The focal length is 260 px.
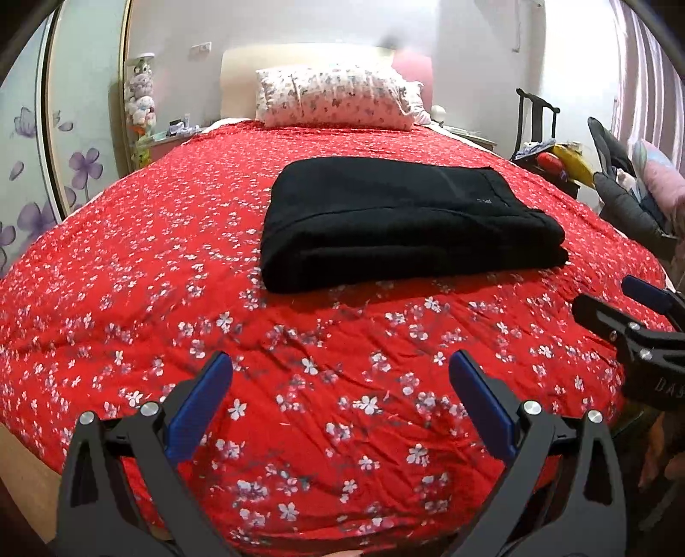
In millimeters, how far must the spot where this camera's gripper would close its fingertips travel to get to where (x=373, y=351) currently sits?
21

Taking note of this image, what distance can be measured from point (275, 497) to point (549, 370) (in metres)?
0.173

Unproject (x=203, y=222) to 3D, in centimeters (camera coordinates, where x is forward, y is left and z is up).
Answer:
(28.2, 16.7, 7.0)

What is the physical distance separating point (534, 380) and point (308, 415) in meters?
0.134

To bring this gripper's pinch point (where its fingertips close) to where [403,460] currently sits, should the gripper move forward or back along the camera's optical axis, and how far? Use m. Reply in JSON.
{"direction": "back", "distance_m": 0.034}

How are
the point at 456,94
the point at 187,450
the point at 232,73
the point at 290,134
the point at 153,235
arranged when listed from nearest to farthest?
the point at 187,450 → the point at 153,235 → the point at 290,134 → the point at 232,73 → the point at 456,94

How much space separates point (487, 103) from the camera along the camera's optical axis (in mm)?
1559

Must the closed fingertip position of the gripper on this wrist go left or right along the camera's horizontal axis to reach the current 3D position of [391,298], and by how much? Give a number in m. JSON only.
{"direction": "right", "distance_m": 0.033}

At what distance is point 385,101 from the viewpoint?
970 mm

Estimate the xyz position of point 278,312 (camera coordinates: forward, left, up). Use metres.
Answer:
(0.154, 0.038, -0.019)

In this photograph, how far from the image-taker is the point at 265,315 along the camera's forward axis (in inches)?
5.96

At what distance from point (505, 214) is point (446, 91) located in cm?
205.1

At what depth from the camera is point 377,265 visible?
0.168 m

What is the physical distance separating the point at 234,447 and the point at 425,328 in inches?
4.89

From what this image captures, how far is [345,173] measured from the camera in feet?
0.895

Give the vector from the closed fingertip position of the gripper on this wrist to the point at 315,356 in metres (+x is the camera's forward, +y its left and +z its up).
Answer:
(0.008, 0.014, -0.007)

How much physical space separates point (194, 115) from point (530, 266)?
2116 millimetres

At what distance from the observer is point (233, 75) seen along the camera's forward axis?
1.257 metres

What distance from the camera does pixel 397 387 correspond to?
124mm

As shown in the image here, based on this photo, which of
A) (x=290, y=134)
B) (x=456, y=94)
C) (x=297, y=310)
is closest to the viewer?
(x=297, y=310)

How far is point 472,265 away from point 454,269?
17 millimetres

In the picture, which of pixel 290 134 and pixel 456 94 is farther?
pixel 456 94

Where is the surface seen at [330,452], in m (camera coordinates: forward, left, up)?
(0.099, 0.005, -0.077)

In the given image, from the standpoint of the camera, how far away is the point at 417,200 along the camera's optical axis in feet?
0.745

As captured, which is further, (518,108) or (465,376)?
(518,108)

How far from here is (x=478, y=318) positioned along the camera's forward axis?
159mm

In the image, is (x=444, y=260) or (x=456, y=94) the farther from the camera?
(x=456, y=94)
